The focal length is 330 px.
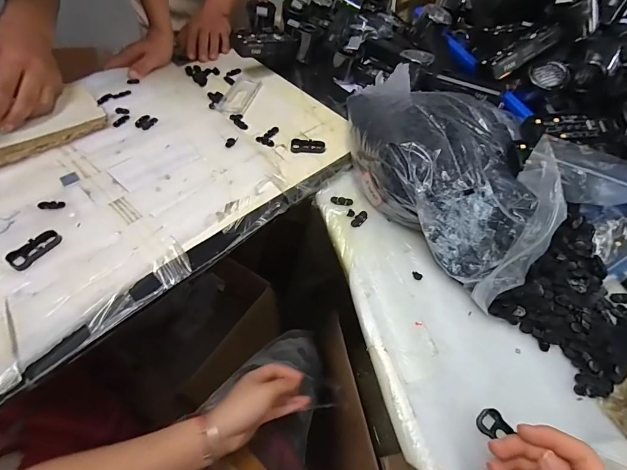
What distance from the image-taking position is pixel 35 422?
1.728ft

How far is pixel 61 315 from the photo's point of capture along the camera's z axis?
1.069 feet

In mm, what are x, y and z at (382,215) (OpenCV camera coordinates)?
(92, -27, 445)

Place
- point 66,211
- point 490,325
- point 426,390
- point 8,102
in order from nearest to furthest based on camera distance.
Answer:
point 426,390
point 490,325
point 66,211
point 8,102

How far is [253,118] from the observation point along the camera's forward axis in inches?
21.48

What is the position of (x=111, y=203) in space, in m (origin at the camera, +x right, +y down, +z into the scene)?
(-0.248, -0.039, 0.412)

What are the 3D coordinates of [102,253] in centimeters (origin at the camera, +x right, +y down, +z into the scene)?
(-23.2, 2.0, 36.9)

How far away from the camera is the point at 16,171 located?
436 millimetres

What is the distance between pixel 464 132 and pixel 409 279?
18.8 cm

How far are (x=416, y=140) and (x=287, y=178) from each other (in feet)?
0.577

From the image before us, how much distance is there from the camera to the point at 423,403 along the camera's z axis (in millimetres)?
311

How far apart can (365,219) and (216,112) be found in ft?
1.003

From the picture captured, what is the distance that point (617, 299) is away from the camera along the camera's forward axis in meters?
0.392

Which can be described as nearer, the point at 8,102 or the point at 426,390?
the point at 426,390

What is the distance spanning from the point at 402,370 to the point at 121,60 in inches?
26.31

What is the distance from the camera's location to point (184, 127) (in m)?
0.511

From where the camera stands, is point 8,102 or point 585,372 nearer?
point 585,372

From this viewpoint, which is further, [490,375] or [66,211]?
[66,211]

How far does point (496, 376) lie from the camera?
33.7 cm

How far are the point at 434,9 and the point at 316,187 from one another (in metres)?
0.438

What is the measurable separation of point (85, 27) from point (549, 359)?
1.101 metres

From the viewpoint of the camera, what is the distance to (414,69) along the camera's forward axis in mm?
528

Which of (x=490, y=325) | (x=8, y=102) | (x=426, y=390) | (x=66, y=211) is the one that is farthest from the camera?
(x=8, y=102)
